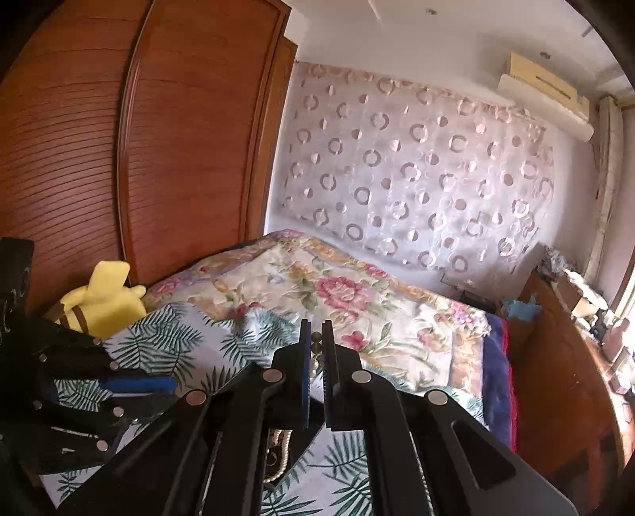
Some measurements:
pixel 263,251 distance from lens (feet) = 4.0
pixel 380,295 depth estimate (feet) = 3.8
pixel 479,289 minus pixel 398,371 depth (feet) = 3.1
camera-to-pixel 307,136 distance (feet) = 6.3
